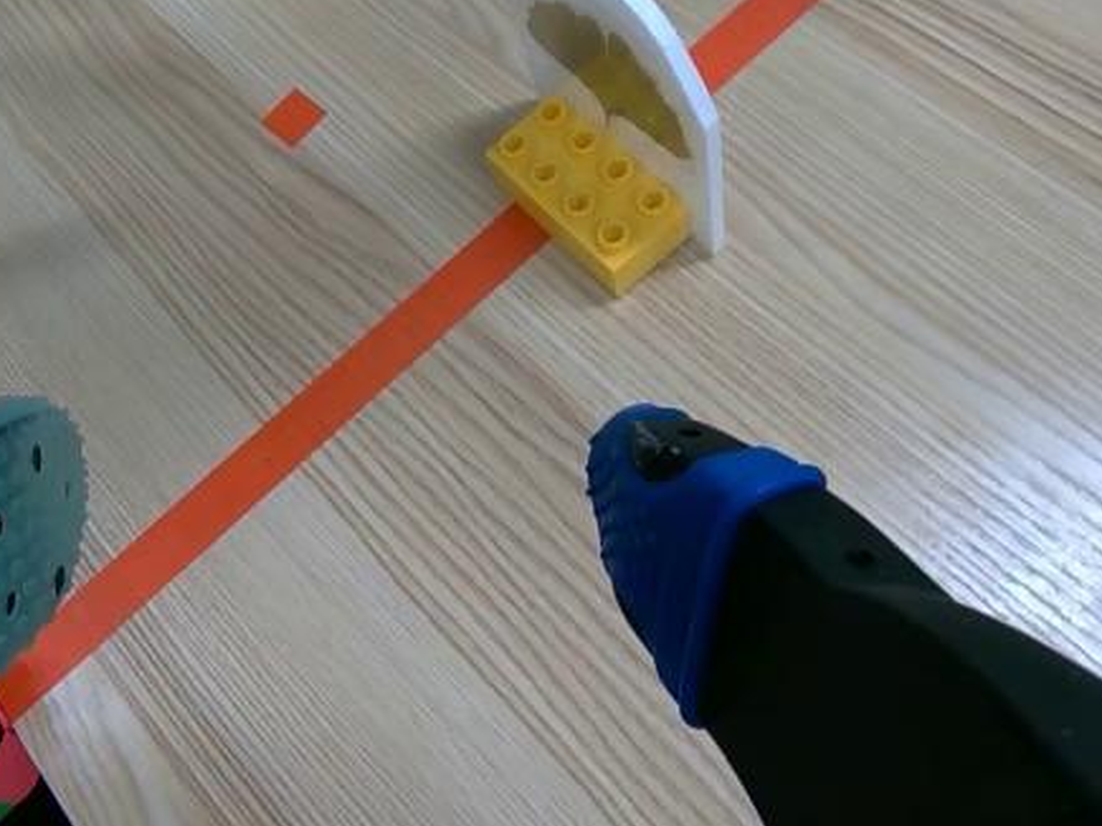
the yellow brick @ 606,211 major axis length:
6.5 centimetres.
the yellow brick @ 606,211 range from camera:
31.1 centimetres.
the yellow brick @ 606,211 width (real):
3.4 centimetres.
